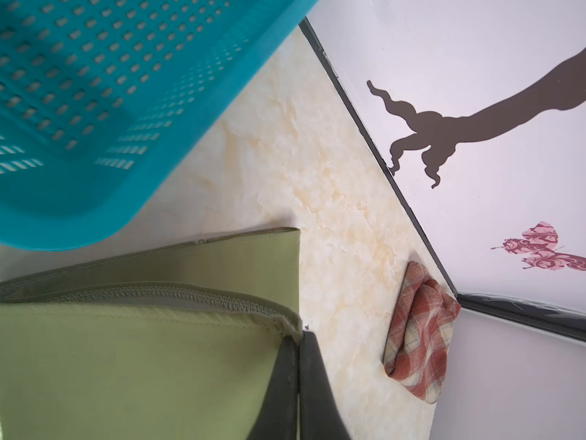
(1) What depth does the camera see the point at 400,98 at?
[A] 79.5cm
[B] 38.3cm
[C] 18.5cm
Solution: B
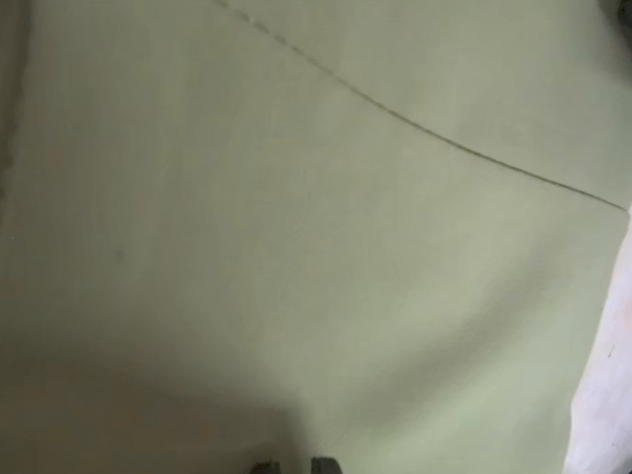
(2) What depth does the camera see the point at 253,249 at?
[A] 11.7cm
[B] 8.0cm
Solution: B
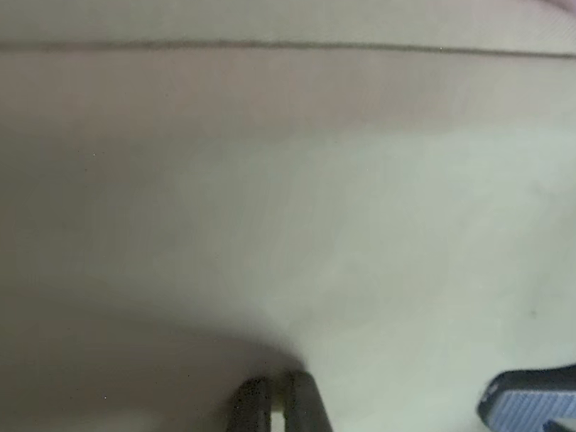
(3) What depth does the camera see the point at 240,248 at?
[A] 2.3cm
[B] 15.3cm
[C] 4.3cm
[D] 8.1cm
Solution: D
